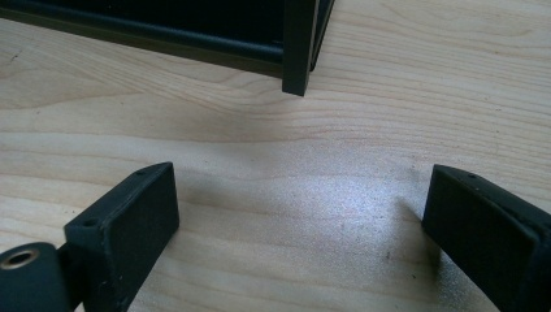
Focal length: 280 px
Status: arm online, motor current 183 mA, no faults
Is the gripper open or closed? The gripper is open, with a wide gap between its fingers.
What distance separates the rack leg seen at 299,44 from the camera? roughly 123 mm
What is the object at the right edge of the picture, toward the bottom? A black gripper finger
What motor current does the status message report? 183 mA
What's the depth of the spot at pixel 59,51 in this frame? roughly 172 mm
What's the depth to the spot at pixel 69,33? roughly 178 mm
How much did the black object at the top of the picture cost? I can't tell its price from a photo.
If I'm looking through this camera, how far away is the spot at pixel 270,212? roughly 130 mm
